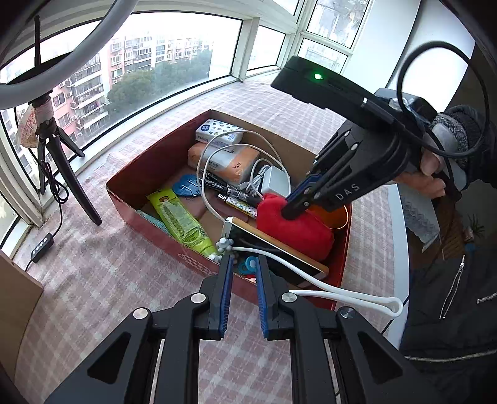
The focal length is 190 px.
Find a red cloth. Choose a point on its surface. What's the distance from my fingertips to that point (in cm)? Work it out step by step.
Where the fingertips would meet: at (244, 259), depth ≈ 13.1 cm
Red cloth: at (298, 230), depth ≈ 20.7 cm
Forward = object depth − fingertip depth = 20.7 − 13.1 = 7.6 cm
Right of the fingertips ≈ 6.0 cm
Down from the fingertips ≈ -1.2 cm
Distance = √(forward² + right² + down²) = √(7.6² + 6.0² + (-1.2)²) = 9.8 cm
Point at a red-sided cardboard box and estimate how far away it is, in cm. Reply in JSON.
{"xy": [155, 230], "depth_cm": 19.1}
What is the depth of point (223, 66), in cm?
63.3
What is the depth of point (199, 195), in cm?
31.0
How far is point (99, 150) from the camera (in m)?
0.317
